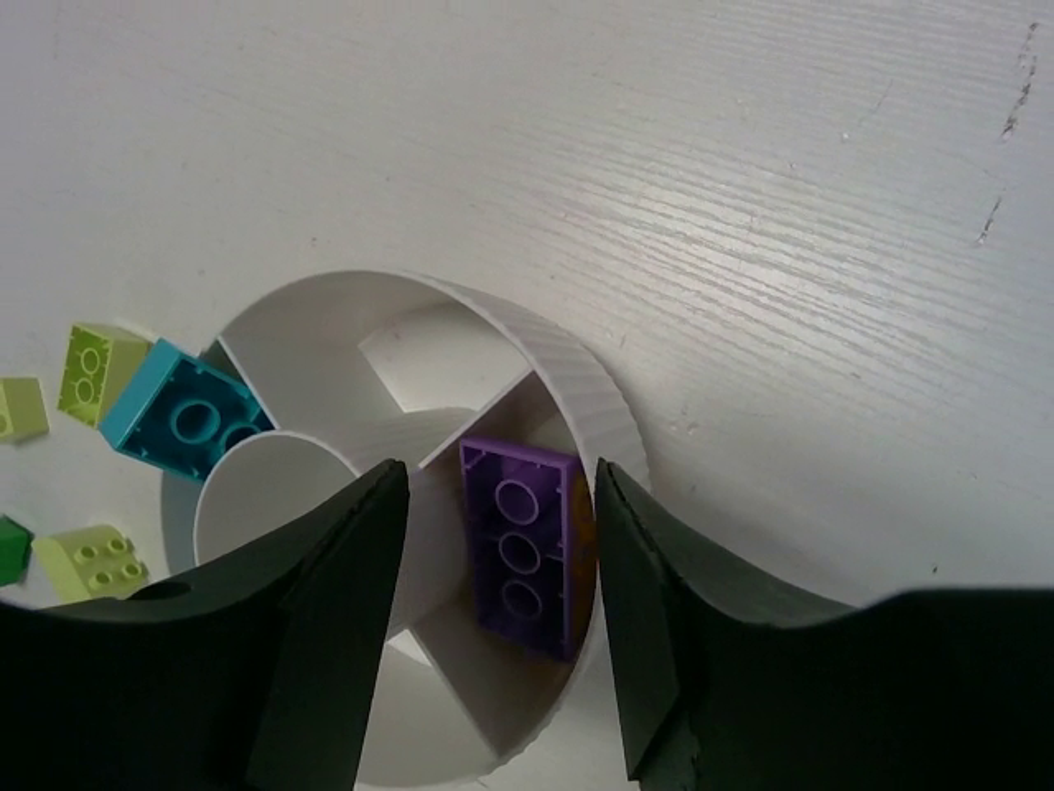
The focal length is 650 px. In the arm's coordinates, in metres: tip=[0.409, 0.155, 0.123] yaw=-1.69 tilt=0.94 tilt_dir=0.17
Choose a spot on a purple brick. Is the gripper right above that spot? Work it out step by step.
Purple brick: pixel (517, 486)
Spot straight below the gripper: (530, 469)
Offset right in the image ≈ -0.004 m
Offset up in the image ≈ -0.005 m
Image right, in the arm's axes = (cos(yaw), sin(yaw)) = (cos(-1.69), sin(-1.69)) = (-0.119, -0.993)
Image up, in the arm's axes = (-sin(yaw), cos(yaw)) = (0.993, -0.119)
Move = offset right × image right + offset up × image up = -0.004 × (-0.119, -0.993) + (-0.005) × (0.993, -0.119) = (-0.004, 0.005) m
New position = tip + move = (0.409, 0.155) + (-0.004, 0.005) = (0.405, 0.160) m
Length of the move = √((-0.004)² + 0.005²) = 0.006 m
Lined up (within 0.02 m)? 0.006 < 0.02, so yes
